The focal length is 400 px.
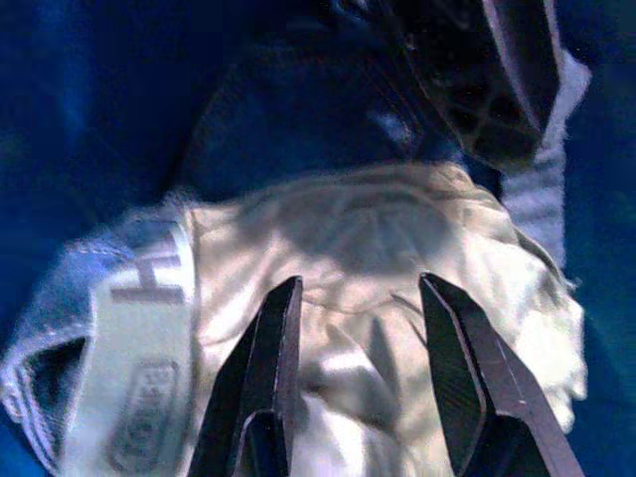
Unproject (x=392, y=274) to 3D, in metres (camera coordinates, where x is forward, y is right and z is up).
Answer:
(0.155, 0.029, -0.015)

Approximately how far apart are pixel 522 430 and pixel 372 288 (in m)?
0.09

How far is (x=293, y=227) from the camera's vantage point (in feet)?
0.54

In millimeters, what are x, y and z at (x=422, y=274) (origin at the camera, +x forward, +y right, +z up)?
(106, 28, -10)

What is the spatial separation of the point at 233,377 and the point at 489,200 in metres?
0.15

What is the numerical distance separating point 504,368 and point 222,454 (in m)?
0.05

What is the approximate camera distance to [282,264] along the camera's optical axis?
0.505 feet

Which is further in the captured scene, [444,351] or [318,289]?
[318,289]

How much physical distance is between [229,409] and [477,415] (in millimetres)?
44

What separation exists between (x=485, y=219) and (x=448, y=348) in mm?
110

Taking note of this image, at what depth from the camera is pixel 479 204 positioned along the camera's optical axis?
185 millimetres

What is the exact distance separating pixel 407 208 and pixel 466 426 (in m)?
0.12

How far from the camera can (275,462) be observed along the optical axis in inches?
2.81

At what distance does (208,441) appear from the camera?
0.07 m

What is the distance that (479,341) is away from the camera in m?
0.08

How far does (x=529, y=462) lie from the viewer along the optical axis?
6.5 cm

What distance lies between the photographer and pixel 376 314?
0.14 m

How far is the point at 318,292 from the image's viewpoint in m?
0.15

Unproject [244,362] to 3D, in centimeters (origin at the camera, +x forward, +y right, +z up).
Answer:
(7.7, -1.4, -2.4)
